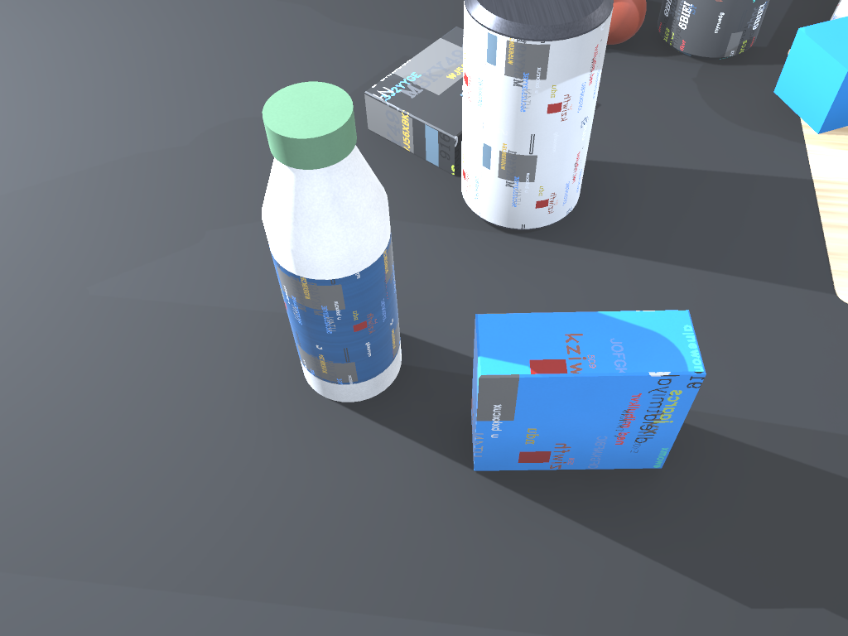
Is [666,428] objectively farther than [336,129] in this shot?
Yes

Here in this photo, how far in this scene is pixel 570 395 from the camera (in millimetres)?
284

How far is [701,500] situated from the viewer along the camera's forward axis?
0.32m

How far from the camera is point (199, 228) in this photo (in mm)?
427

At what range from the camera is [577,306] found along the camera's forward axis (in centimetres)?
38.7

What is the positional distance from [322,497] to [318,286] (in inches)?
3.76

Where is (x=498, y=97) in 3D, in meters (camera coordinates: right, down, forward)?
(0.034, -0.101, 0.353)

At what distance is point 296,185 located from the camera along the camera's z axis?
0.864ft

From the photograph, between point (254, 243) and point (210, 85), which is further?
point (210, 85)

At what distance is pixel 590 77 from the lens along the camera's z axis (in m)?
0.35

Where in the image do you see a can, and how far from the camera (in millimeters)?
(529, 105), 351 millimeters

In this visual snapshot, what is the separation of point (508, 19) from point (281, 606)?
0.841ft

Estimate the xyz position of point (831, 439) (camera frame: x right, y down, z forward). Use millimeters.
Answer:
(178, 53, 338)

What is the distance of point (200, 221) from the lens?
43.1 cm

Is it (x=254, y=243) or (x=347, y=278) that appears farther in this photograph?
(x=254, y=243)

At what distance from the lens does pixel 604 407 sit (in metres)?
0.29

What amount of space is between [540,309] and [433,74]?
6.61 inches

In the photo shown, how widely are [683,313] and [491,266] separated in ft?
0.44
